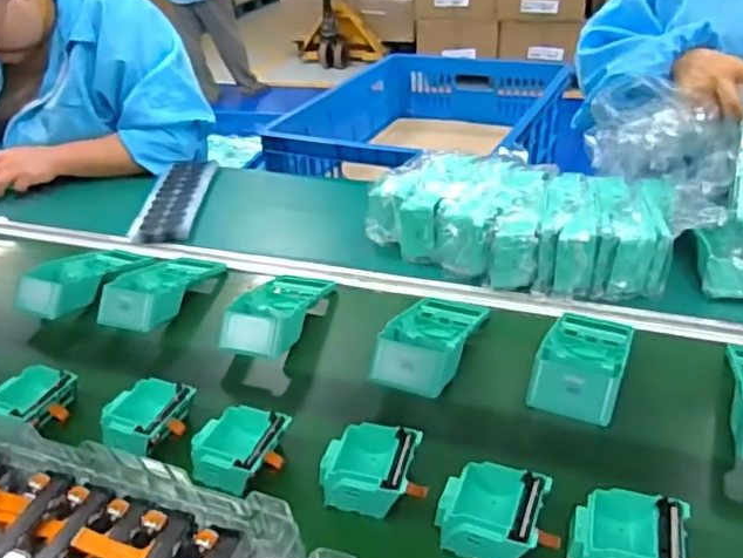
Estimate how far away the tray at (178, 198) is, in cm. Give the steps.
Edge pixels: (129, 240), (215, 162)
Physical size ≈ 19.4 cm
Size in pixels = √((215 - 129)² + (240 - 162)²) = 116 px
Focal length ≈ 660 px
Depth = focal length · physical size / size in pixels = 660 · 19.4 / 116 = 110.4 cm
